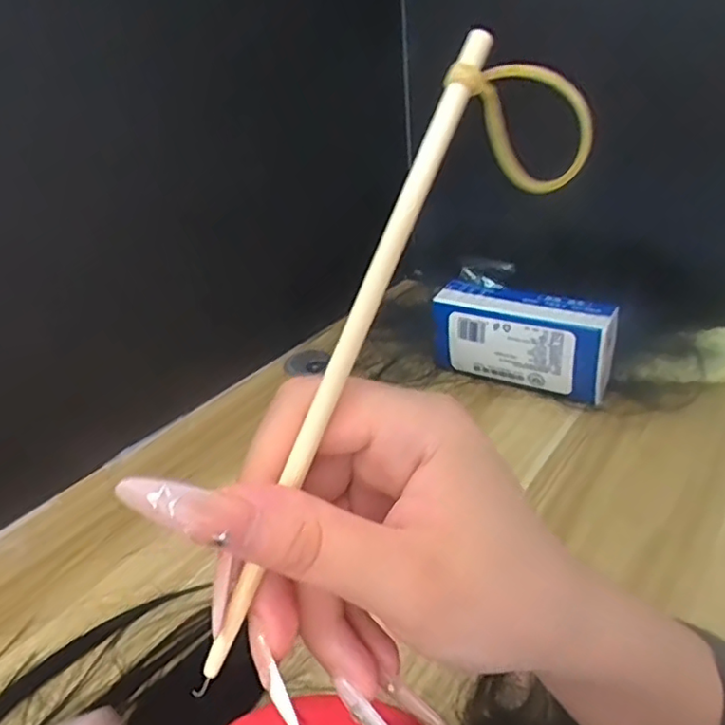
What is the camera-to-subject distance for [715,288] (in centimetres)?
65.4

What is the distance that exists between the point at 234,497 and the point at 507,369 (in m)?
0.537

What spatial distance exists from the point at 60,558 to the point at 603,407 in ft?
1.659

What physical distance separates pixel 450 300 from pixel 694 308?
0.305 metres

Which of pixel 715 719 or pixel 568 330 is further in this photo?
pixel 568 330

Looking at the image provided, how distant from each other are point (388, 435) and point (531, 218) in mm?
651

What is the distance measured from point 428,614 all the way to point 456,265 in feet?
2.553

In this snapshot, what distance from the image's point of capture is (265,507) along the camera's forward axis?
5.74 inches

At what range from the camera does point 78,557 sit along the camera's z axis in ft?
1.611

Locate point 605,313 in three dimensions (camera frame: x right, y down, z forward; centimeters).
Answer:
(24.2, -4.9, 62.2)

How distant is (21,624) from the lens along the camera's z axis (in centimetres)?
45.2

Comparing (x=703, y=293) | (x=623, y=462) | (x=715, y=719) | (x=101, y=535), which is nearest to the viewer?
(x=715, y=719)

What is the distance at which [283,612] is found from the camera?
16.4cm

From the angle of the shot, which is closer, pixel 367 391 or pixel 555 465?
pixel 367 391

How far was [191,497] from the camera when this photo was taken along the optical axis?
14.0 cm

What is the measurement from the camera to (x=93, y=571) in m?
0.476

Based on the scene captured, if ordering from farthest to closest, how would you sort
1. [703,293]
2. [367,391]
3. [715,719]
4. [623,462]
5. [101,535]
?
[703,293], [623,462], [101,535], [715,719], [367,391]

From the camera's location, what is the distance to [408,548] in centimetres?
15.7

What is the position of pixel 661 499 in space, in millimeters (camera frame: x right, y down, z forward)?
(277, 127, 578)

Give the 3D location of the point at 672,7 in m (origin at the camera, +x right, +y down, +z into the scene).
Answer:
(0.129, -0.147, 0.259)

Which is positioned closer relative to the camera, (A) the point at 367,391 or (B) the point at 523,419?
(A) the point at 367,391

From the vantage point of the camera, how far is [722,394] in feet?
2.069

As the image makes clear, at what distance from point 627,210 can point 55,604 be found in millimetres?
584
